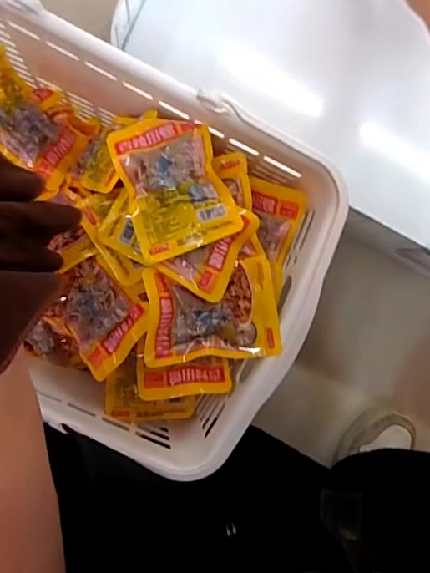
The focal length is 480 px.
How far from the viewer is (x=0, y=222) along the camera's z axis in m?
0.257

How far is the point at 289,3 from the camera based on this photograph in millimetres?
520

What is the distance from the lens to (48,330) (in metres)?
0.447

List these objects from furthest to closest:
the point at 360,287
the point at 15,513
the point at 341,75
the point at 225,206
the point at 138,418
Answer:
the point at 360,287
the point at 341,75
the point at 138,418
the point at 225,206
the point at 15,513

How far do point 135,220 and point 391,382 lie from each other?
44.4cm

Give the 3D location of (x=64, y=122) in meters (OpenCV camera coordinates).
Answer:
(-0.150, -0.163, 0.487)

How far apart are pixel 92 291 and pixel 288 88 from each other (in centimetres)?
32.2

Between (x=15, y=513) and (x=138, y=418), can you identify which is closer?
(x=15, y=513)

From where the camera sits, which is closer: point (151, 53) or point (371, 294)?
point (151, 53)

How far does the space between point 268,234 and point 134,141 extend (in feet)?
0.471

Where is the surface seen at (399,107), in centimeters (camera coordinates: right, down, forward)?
(20.2, -19.5, 53.8)

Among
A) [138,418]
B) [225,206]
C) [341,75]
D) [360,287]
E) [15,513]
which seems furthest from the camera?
[360,287]

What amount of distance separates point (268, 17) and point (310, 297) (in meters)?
0.315

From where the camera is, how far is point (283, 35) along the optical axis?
0.531 m

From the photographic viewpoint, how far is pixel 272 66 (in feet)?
1.776

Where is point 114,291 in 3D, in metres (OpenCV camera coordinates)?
(-0.088, 0.004, 0.418)

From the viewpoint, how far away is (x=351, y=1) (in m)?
0.516

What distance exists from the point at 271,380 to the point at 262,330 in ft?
0.145

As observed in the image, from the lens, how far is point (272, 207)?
0.446m

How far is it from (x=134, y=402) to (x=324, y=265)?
0.220m

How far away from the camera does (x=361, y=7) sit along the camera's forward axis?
0.516m

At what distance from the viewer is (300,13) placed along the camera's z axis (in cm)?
52.3

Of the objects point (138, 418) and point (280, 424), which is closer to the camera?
point (138, 418)
